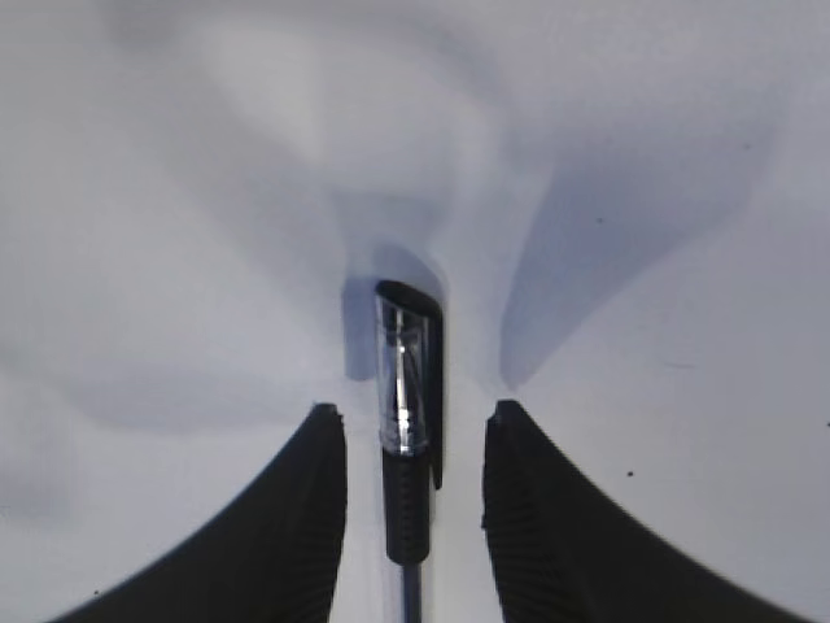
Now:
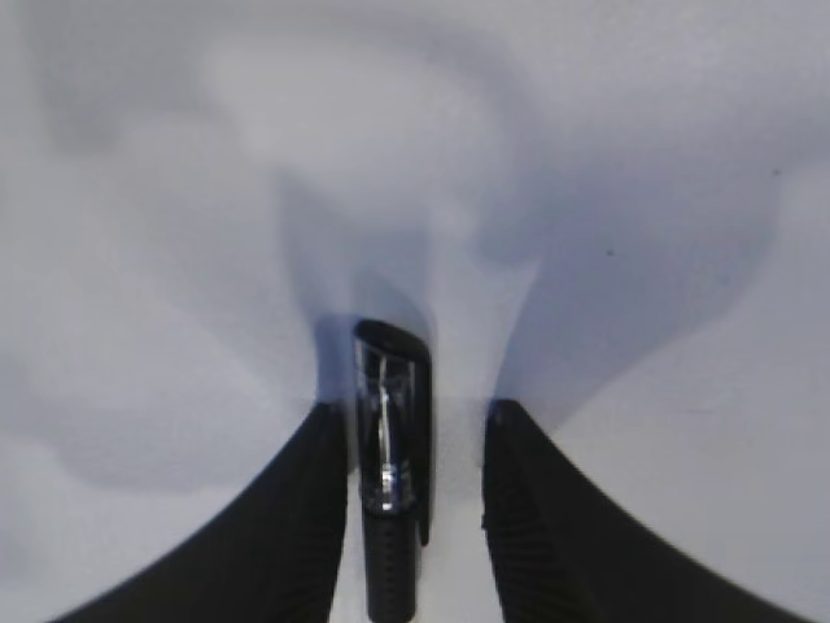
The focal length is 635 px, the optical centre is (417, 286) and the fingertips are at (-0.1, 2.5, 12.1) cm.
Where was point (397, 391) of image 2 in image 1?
[413, 343]
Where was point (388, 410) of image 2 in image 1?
[404, 361]
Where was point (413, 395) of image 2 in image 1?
[426, 347]
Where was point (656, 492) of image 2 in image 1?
[644, 443]
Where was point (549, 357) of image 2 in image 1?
[545, 317]
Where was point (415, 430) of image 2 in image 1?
[429, 379]
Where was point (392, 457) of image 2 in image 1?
[408, 404]
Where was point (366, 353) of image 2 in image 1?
[386, 309]
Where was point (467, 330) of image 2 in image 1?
[474, 291]
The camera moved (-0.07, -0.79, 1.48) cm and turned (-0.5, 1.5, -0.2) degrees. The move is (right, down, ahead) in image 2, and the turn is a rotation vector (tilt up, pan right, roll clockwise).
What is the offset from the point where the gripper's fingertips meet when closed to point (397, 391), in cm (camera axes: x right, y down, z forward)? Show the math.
In image 1: (413, 343)
Lens distortion: small
With the camera's turn undone = (413, 343) rotated by (0.5, -1.5, 0.2) degrees = (396, 337)
Disparity in y = 337 - 391 = -54 px
Pixels from centre = 337 - 286 = 51 px
Depth = (focal length * move down - pixels from centre * move ahead) / disparity = (635 * (-0.79) - 51 * 1.48) / (-54) = (-501.65 - 75.48) / (-54) = -577.13 / (-54) = 10.7 cm
Right of the camera = (x - centre x) * depth / focal length = (397 - 417) * 10.7 / 635 = -0.3 cm
Down from the camera = (y - centre y) * depth / focal length = (391 - 286) * 10.7 / 635 = 1.8 cm
Offset = (right, down, depth) - fingertips = (-0.3, 1.8, 10.7) - (-0.1, 2.5, 12.1) = (-0.2, -0.7, -1.4) cm
Between the fingers? maybe
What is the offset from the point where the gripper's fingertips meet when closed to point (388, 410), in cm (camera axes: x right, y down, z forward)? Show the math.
In image 1: (404, 361)
Lens distortion: small
With the camera's turn undone = (404, 361) rotated by (0.5, -1.5, 0.2) degrees = (387, 355)
Disparity in y = 355 - 410 = -55 px
Pixels from centre = 355 - 286 = 69 px
Depth = (focal length * move down - pixels from centre * move ahead) / disparity = (635 * (-0.79) - 69 * 1.48) / (-55) = (-501.65 - 102.12) / (-55) = -603.77 / (-55) = 11.0 cm
Right of the camera = (x - centre x) * depth / focal length = (388 - 417) * 11.0 / 635 = -0.5 cm
Down from the camera = (y - centre y) * depth / focal length = (410 - 286) * 11.0 / 635 = 2.1 cm
Offset = (right, down, depth) - fingertips = (-0.5, 2.1, 11.0) - (-0.1, 2.5, 12.1) = (-0.4, -0.4, -1.1) cm
Between the fingers? yes
